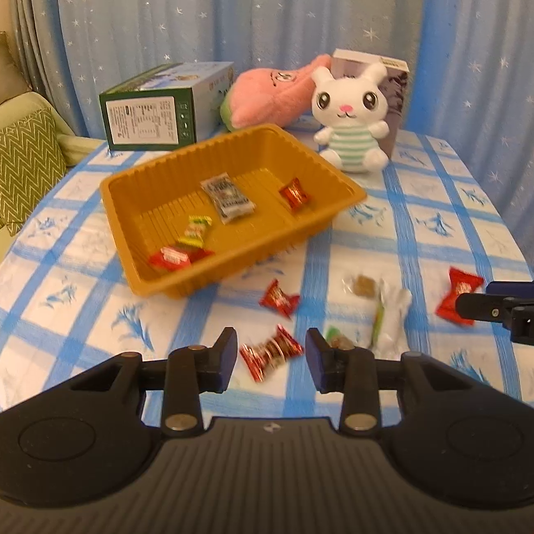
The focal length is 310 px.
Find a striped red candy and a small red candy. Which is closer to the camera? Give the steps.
Striped red candy: pixel (271, 357), depth ≈ 26.4 cm
Small red candy: pixel (279, 298), depth ≈ 30.3 cm
Depths: 26.4 < 30.3
Answer: striped red candy
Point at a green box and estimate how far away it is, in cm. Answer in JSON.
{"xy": [156, 110], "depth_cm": 47.6}
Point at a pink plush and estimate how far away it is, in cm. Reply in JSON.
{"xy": [275, 100], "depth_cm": 51.2}
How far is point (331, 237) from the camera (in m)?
0.385
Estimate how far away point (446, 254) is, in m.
0.369
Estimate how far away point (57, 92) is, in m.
0.967
